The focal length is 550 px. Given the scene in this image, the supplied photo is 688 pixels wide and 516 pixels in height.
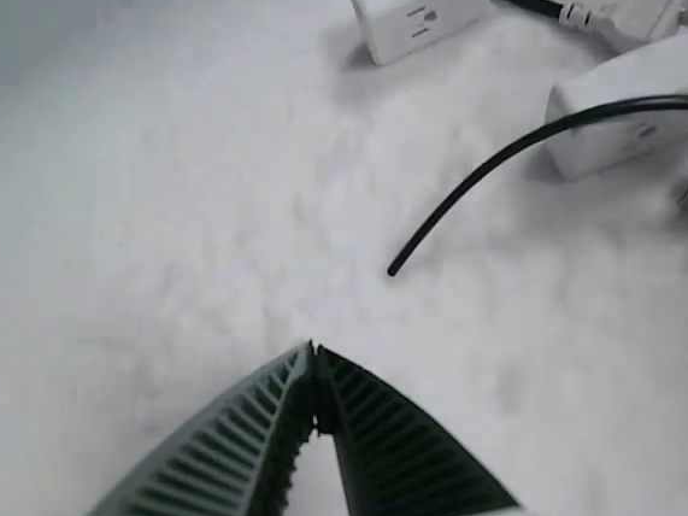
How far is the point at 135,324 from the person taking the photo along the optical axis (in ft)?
0.592

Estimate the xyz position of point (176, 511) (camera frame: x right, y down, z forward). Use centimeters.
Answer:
(-2.4, 3.7, 8.0)

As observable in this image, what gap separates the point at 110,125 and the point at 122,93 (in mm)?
14

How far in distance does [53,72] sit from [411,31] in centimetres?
14.9

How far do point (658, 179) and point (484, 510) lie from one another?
0.378ft

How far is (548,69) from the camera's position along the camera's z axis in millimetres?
170

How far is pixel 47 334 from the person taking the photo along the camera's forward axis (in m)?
0.188

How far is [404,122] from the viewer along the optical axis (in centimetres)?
17.7

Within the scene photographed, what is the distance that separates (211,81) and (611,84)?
134 millimetres

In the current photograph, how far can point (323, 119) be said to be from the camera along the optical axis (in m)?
0.185

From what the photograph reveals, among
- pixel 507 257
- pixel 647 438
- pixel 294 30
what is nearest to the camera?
pixel 647 438

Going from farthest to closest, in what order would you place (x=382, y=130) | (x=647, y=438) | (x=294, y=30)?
(x=294, y=30), (x=382, y=130), (x=647, y=438)

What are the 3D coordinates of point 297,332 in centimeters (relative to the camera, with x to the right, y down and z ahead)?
(-1.4, 2.2, 16.6)

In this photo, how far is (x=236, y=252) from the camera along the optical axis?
0.179 metres

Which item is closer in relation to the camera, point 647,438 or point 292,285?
point 647,438

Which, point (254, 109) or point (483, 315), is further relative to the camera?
point (254, 109)

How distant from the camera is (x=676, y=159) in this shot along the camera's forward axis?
0.154m

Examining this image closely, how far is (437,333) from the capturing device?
0.512 ft

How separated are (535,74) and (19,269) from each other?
0.623 ft

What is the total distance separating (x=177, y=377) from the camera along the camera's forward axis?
6.73 inches

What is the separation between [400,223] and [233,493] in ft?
0.335

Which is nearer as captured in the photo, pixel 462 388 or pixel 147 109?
pixel 462 388

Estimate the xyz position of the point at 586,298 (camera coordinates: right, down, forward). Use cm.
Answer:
(6.5, 1.1, 15.0)
